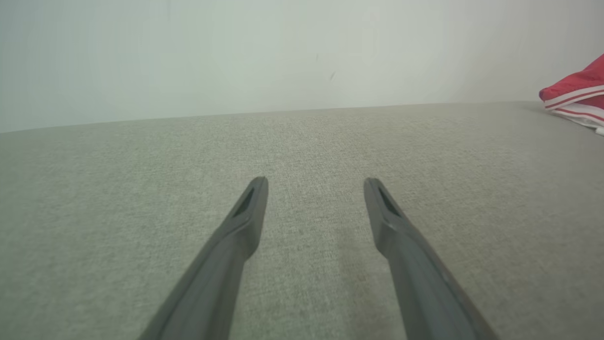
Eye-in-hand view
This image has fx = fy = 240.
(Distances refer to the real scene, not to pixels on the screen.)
* **the point at column 247, row 62 distance from the point at column 534, row 245:** 45.5 cm.
* **the point at column 491, row 256 distance from the point at column 531, row 64:** 74.7 cm.
* **the point at column 533, row 169 distance from the point at column 104, row 331:** 30.1 cm.
* **the point at column 534, row 245 depth estimate:** 12.8 cm.
* **the point at column 104, row 331 depth estimate:** 9.0 cm.
* **farther from camera (the point at column 247, row 62 vs the point at column 491, row 256):** The point at column 247, row 62.
* **distance from camera to the point at column 242, row 136:** 22.9 cm.
